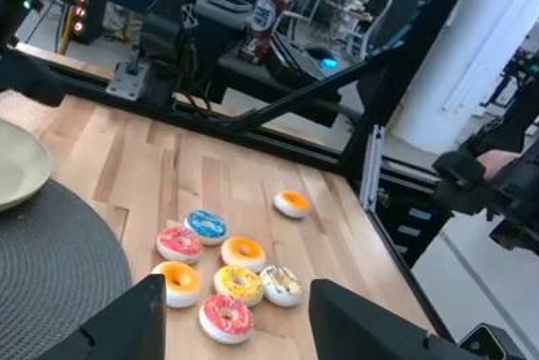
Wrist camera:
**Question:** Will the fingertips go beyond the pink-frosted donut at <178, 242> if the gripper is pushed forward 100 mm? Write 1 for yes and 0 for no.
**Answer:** 0

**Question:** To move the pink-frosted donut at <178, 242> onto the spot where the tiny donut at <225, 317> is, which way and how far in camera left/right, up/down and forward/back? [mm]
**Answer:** Right: 44 mm, down: 60 mm, back: 66 mm.

